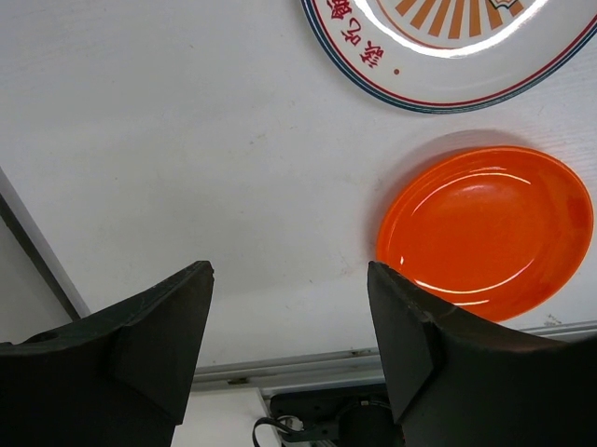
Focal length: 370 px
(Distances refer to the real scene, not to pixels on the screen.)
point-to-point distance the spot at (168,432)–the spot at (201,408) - 13.0 inches
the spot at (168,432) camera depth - 4.0 inches
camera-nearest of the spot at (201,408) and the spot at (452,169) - the spot at (452,169)
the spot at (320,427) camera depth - 15.6 inches
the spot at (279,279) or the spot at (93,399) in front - the spot at (93,399)
